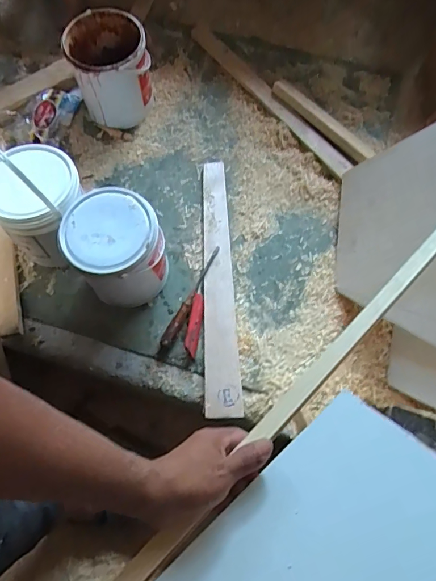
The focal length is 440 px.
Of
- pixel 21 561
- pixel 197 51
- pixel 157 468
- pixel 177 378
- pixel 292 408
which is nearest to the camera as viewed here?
pixel 157 468

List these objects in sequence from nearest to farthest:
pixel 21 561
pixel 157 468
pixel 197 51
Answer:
pixel 157 468 → pixel 21 561 → pixel 197 51

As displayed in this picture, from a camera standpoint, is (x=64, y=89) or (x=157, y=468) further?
(x=64, y=89)

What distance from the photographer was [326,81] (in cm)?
113.9

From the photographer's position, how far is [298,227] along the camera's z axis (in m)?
1.027

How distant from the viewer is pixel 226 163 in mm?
1087

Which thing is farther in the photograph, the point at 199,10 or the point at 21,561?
the point at 199,10

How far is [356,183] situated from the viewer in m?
0.984

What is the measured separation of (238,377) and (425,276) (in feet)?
1.294

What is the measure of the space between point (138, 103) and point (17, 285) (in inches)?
20.66

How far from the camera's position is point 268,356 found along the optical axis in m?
0.918

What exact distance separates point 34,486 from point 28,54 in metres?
1.318

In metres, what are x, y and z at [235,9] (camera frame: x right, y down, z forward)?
(0.049, -0.799, 1.260)

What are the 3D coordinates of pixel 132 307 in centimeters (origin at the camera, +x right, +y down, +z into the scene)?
(-19.0, 3.7, 98.7)

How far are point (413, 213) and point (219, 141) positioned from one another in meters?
0.510

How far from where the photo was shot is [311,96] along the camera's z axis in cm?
113.3

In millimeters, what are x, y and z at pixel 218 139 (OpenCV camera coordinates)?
(2, -381, 1118)

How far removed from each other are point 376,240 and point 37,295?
745 millimetres

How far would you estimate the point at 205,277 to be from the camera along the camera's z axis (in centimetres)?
97.7

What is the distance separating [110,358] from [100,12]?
31.37 inches

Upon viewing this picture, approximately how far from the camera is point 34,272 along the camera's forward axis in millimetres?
1009

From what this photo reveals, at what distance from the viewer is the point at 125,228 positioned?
32.12 inches
